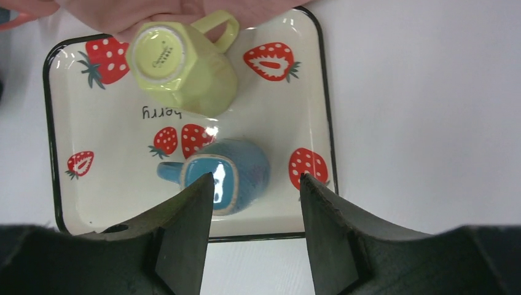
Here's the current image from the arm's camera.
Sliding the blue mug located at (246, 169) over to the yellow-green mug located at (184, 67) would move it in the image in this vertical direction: up.
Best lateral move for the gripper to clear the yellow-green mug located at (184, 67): right.
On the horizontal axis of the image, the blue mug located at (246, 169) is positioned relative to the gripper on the left.
